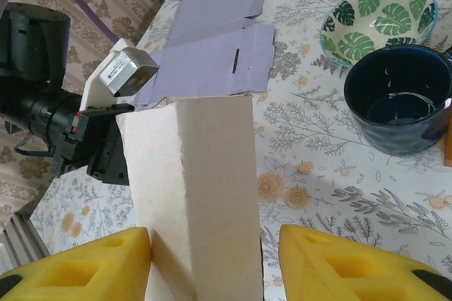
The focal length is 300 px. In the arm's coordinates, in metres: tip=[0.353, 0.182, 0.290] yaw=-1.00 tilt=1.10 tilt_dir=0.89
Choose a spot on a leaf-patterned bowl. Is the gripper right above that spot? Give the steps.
Leaf-patterned bowl: at (380, 20)
Where the gripper would land: (214, 239)
Offset right in the image ≈ 0.110 m
Offset up in the image ≈ 0.303 m
Image right, in the arm's axes = (cos(yaw), sin(yaw)) = (cos(-1.00), sin(-1.00)) = (0.540, -0.841)
Image up, in the arm's axes = (-sin(yaw), cos(yaw)) = (0.841, 0.540)
Move = offset right × image right + offset up × image up = 0.110 × (0.540, -0.841) + 0.303 × (0.841, 0.540) = (0.314, 0.071) m
Goal = tip + move = (0.353, 0.182) + (0.314, 0.071) = (0.667, 0.253) m
Distance to move = √(0.314² + 0.071²) = 0.322 m
Lined up (within 0.02 m)? 0.322 ≥ 0.02, so no
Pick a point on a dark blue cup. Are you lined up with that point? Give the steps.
Dark blue cup: at (399, 100)
Where the gripper would land: (214, 239)
Offset right in the image ≈ 0.094 m
Offset up in the image ≈ 0.186 m
Image right, in the arm's axes = (cos(yaw), sin(yaw)) = (cos(-1.00), sin(-1.00)) = (0.540, -0.841)
Image up, in the arm's axes = (-sin(yaw), cos(yaw)) = (0.841, 0.540)
Move = offset right × image right + offset up × image up = 0.094 × (0.540, -0.841) + 0.186 × (0.841, 0.540) = (0.207, 0.021) m
Goal = tip + move = (0.353, 0.182) + (0.207, 0.021) = (0.560, 0.203) m
Distance to move = √(0.207² + 0.021²) = 0.208 m
Lined up (within 0.02 m)? 0.208 ≥ 0.02, so no
